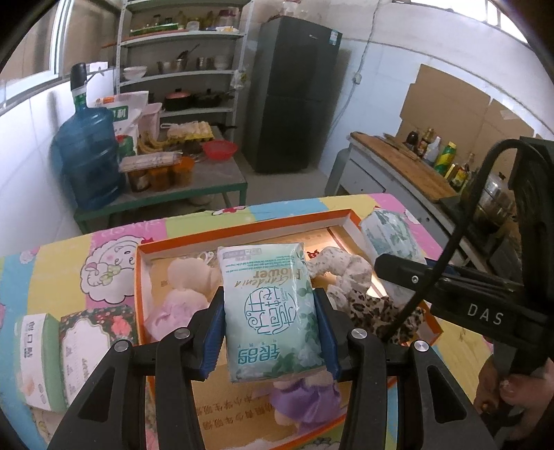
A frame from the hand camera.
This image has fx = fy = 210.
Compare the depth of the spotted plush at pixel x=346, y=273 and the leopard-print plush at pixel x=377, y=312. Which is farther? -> The spotted plush
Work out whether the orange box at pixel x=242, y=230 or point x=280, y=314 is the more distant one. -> The orange box at pixel x=242, y=230
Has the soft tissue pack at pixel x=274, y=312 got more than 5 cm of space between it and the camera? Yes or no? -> Yes
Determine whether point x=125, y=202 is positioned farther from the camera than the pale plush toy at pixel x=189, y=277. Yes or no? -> Yes
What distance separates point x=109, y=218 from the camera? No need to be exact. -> Roughly 110 cm
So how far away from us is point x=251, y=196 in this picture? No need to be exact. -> Roughly 170 cm
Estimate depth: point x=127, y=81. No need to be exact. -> Roughly 100 cm
